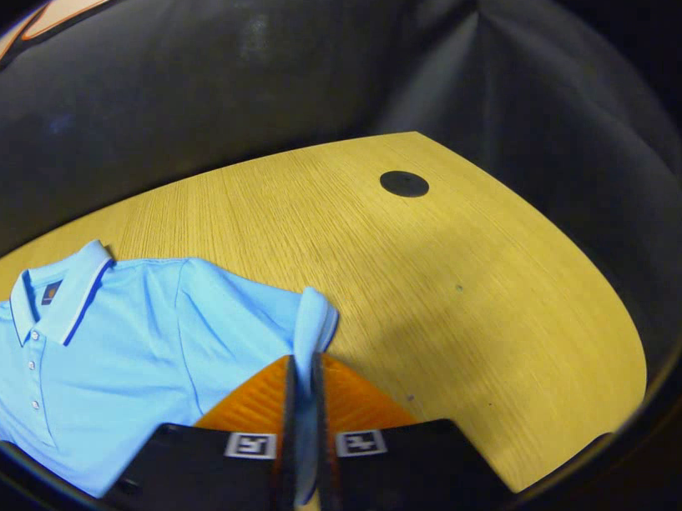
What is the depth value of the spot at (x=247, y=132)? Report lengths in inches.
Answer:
11.2
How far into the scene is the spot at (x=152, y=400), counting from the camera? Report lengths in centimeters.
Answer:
11.1
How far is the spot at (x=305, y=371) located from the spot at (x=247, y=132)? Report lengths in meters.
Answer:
0.307
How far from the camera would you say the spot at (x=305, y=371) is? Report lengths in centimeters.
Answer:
13.0
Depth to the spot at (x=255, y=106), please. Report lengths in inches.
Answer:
10.4
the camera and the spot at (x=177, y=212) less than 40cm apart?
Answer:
Yep
